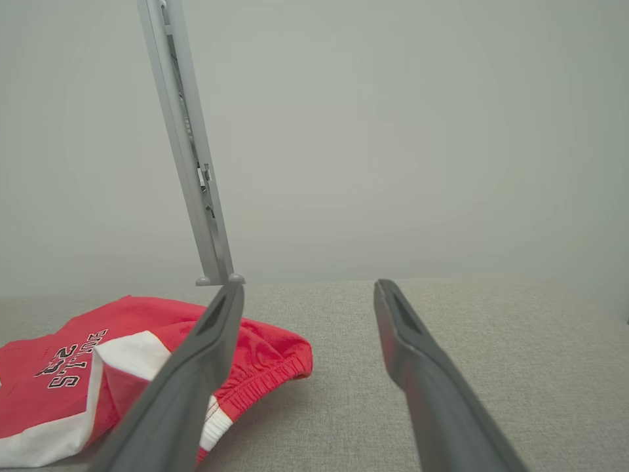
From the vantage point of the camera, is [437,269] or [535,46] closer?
[535,46]

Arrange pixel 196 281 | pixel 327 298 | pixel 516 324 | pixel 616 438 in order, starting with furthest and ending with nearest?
pixel 196 281
pixel 327 298
pixel 516 324
pixel 616 438

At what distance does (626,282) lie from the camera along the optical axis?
68.3 centimetres

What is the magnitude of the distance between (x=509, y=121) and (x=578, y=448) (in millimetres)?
536

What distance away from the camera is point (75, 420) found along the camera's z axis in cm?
21.3

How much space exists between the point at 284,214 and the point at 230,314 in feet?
1.98

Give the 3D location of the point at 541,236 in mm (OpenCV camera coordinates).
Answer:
(456, 2, 658)

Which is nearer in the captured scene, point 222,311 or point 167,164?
point 222,311

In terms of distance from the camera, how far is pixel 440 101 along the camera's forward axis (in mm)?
578

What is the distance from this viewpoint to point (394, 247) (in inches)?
27.40

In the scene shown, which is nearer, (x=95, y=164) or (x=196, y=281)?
(x=95, y=164)

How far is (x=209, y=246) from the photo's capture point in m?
0.73

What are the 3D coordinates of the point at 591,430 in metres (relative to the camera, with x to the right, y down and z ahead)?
(0.188, 0.131, 0.215)

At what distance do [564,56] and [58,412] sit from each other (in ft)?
2.62

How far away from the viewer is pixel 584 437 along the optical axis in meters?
0.21

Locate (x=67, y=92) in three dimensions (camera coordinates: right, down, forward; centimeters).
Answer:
(-48.1, -28.0, 59.9)

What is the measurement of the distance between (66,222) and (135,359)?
0.70 meters

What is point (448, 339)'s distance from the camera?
315 millimetres

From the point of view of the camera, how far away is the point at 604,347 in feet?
0.98

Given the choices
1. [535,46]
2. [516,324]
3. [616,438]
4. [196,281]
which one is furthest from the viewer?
[196,281]

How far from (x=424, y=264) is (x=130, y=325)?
1.922ft

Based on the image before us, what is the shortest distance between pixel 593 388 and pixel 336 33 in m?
0.58

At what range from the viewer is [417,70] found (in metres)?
0.56
